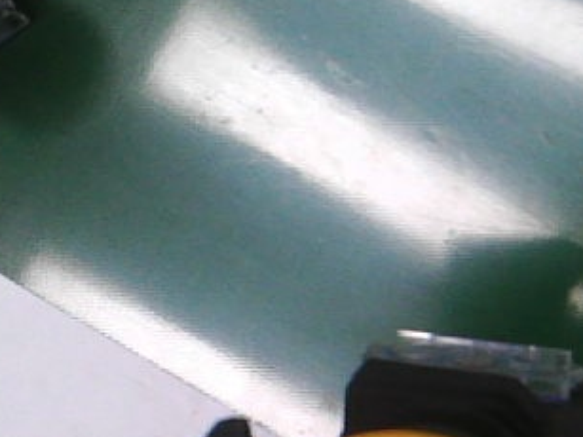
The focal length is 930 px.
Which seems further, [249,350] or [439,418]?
[249,350]

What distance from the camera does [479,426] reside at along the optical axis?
11.3 cm

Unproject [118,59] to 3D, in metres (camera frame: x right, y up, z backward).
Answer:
(-0.049, 0.045, -0.277)

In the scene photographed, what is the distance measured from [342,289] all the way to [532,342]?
0.176 ft

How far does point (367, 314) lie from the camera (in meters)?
0.256

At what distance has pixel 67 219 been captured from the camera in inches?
10.97

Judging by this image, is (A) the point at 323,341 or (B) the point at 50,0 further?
(B) the point at 50,0

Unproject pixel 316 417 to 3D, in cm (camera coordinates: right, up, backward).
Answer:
(0.7, -5.5, -25.8)

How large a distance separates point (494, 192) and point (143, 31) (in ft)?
0.363

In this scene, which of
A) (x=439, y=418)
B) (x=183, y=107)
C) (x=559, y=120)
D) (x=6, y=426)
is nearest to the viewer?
(x=439, y=418)

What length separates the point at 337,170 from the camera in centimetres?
26.0

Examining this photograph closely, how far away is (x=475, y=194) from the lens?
25.1 centimetres

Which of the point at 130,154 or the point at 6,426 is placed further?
the point at 6,426

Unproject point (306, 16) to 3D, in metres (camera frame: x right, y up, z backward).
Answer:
(0.004, 0.057, -0.264)

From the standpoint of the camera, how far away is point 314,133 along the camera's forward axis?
26.2 cm

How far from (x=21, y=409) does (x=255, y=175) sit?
0.484 ft

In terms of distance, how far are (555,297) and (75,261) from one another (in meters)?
0.136

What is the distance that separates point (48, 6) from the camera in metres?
0.283

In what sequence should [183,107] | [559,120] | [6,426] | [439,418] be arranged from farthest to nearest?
[6,426] → [183,107] → [559,120] → [439,418]

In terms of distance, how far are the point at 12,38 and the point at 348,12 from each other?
0.099 metres

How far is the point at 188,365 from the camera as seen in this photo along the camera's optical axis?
0.268 metres

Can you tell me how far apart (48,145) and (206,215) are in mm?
51

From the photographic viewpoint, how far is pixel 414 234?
0.254 m
